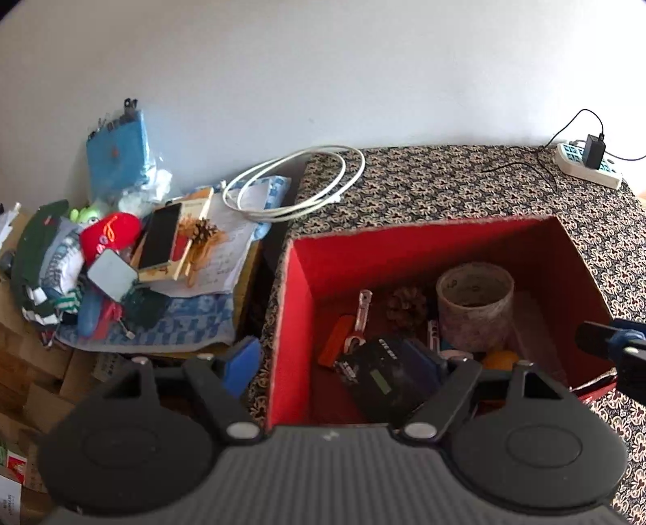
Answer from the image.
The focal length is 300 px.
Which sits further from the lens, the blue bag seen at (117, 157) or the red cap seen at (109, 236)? The blue bag is farther.
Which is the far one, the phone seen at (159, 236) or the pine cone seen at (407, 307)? That's the phone.
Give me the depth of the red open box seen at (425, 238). Estimated at 28.3 centimeters.
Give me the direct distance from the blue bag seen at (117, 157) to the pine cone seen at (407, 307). That's roughly 74.0 centimeters.
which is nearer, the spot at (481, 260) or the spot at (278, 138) Looks like the spot at (481, 260).
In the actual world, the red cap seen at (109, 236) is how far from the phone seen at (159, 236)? Close to 12.4 centimeters.
